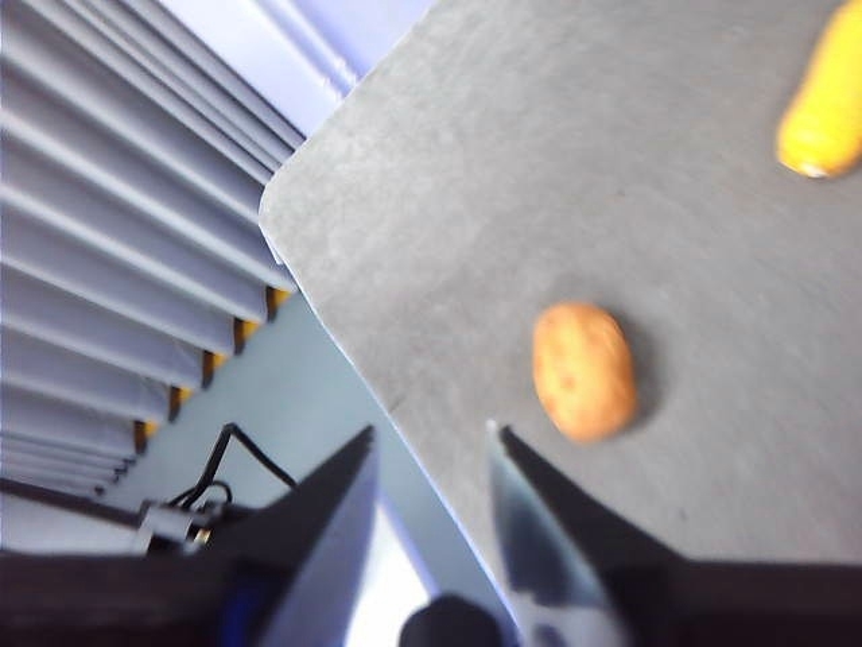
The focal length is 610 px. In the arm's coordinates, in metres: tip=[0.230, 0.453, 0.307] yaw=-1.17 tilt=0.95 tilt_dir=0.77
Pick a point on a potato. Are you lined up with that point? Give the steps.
Potato: at (583, 371)
Going straight down, the gripper lands at: (656, 572)
Gap right in the image ≈ -0.016 m
Gap up in the image ≈ 0.108 m
Image right, in the arm's axes = (cos(yaw), sin(yaw)) = (cos(-1.17), sin(-1.17)) = (0.390, -0.921)
Image up, in the arm's axes = (-sin(yaw), cos(yaw)) = (0.921, 0.390)
Move = gap right · image right + gap up · image up = -0.016 · (0.390, -0.921) + 0.108 · (0.921, 0.390) = (0.093, 0.057) m
New position = tip + move = (0.230, 0.453) + (0.093, 0.057) = (0.323, 0.510) m
Distance to move = √(0.093² + 0.057²) = 0.109 m
Lined up (within 0.02 m)? 0.109 ≥ 0.02, so no
